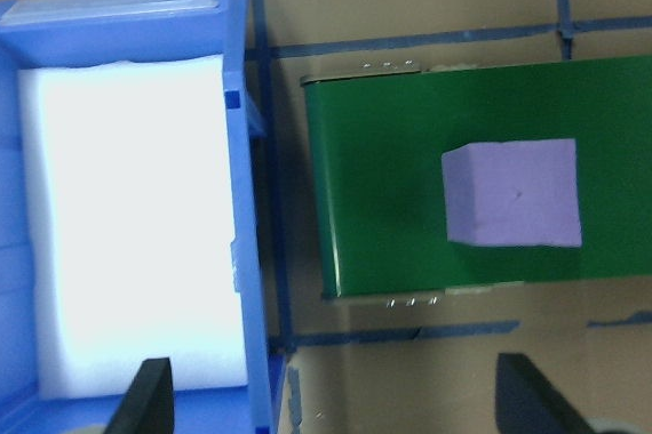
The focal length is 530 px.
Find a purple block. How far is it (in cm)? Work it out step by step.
Pixel: (510, 194)
Endpoints: (509, 141), (513, 245)
Size in the image = √((513 - 509)² + (245 - 141)²) = 104 px
Real size ≈ 6.2 cm
Depth = focal length · real size / size in the image = 530 · 6.2 / 104 = 31.6 cm
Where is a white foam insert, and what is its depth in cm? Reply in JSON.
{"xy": [132, 228], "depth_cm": 40.4}
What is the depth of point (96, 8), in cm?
37.5
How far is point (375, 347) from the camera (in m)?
0.424
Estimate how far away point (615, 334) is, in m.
0.414
